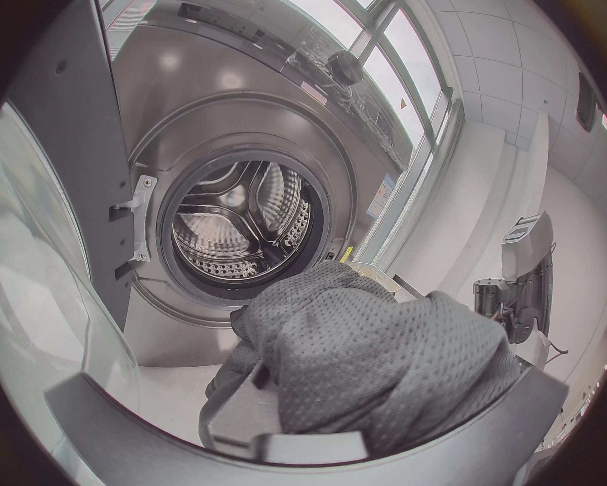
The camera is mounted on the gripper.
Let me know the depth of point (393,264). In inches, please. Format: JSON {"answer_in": 82.6}
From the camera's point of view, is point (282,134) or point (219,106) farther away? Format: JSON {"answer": "point (282,134)"}
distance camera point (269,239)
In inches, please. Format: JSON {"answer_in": 24.5}
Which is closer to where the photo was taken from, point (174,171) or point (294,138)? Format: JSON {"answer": "point (174,171)"}
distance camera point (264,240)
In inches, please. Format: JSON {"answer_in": 24.1}
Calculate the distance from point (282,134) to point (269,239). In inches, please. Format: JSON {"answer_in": 17.6}
